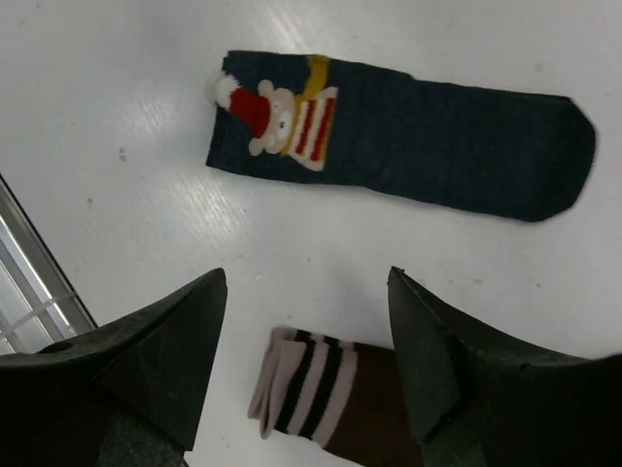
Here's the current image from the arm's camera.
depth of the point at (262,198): 0.266 metres
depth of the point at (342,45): 0.257 metres
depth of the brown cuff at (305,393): 0.262 metres
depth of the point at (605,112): 0.252 metres
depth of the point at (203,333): 0.121 metres
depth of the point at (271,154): 0.253 metres
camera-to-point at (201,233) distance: 0.269 metres
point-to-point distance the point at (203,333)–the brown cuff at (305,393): 0.164 metres
